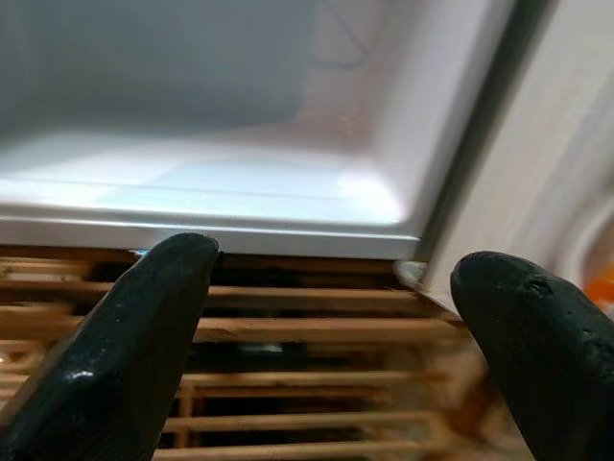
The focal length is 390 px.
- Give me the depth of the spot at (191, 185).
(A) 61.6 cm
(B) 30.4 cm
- B
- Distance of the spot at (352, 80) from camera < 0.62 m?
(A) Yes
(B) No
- A
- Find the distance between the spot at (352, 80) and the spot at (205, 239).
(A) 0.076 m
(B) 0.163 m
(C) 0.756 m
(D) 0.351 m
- D
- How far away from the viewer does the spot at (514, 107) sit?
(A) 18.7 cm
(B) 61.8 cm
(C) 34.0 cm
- A
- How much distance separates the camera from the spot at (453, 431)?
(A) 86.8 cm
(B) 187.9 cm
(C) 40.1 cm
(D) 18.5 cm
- C
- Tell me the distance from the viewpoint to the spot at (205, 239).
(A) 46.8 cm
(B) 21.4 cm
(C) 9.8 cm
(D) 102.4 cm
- C
